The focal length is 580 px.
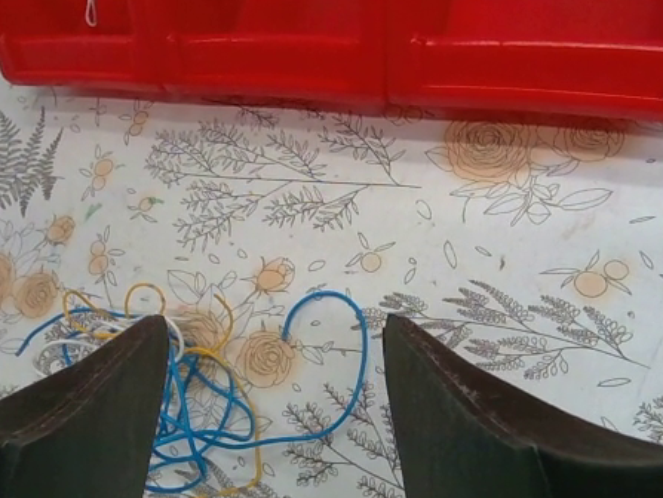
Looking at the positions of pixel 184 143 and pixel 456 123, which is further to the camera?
pixel 184 143

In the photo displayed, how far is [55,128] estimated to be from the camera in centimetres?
35.4

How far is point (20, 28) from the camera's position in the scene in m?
0.332

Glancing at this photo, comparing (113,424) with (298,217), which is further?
(298,217)

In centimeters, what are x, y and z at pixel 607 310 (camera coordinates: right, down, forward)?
(10.6, 2.4, 23.3)

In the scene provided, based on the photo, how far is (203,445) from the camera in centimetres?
25.8

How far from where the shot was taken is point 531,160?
0.262 meters

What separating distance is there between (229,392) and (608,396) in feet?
0.509

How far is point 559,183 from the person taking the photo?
0.255 meters

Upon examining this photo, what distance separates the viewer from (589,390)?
22.5 cm

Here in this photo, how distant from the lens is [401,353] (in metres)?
0.132

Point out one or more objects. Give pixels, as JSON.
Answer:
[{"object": "cables", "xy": [195, 417]}]

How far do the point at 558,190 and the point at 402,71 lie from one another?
0.271 feet

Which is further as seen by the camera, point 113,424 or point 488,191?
point 488,191

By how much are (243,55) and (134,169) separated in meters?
0.098

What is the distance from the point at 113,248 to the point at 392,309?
6.19 inches

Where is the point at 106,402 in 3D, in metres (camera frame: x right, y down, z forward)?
(-0.038, 0.026, 0.094)

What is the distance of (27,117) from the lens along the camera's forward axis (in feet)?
1.197
